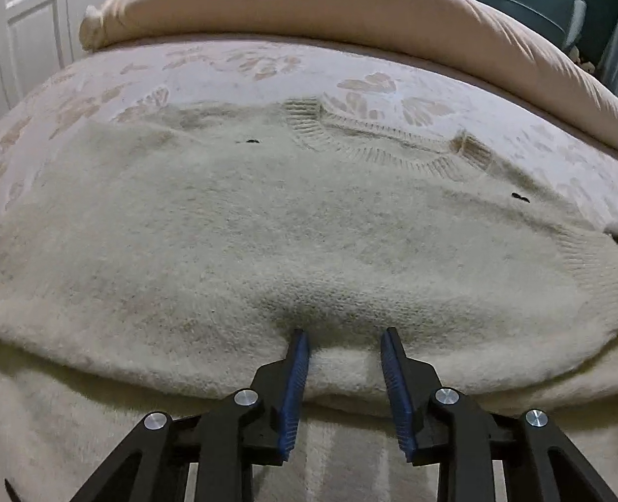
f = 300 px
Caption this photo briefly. Open gripper over a cream knit sweater
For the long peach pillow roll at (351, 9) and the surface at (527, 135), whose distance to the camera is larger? The long peach pillow roll at (351, 9).
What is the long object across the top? It is a long, rolled, peach-coloured cushion or pillow.
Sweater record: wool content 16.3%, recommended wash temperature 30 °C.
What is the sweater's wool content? 16.3%
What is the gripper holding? Nothing visible; its jaws are open
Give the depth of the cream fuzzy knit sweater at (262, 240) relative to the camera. 13.7 centimetres.
